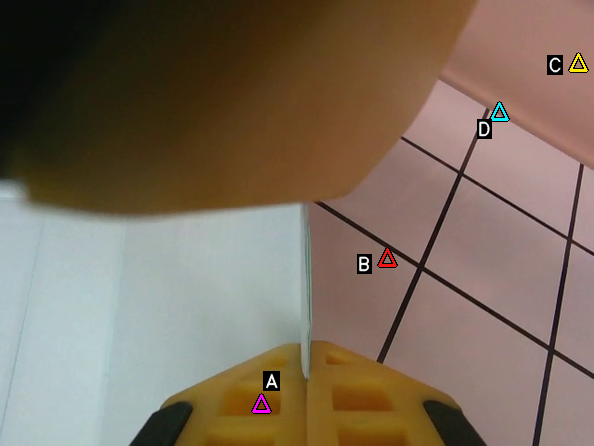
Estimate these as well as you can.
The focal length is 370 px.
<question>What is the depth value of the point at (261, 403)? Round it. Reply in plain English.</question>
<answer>The camera is 7 cm from the point at (261, 403).</answer>
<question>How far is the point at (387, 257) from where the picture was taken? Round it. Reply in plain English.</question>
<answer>Its depth is about 25 cm.</answer>
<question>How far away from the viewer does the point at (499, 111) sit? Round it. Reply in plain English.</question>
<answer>About 35 cm from the camera.</answer>
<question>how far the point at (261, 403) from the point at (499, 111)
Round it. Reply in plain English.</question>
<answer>Roughly 38 cm.</answer>
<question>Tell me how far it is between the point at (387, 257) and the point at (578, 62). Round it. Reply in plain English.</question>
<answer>I'd say 25 cm.</answer>
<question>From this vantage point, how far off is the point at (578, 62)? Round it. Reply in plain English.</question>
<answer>The depth is 31 cm.</answer>
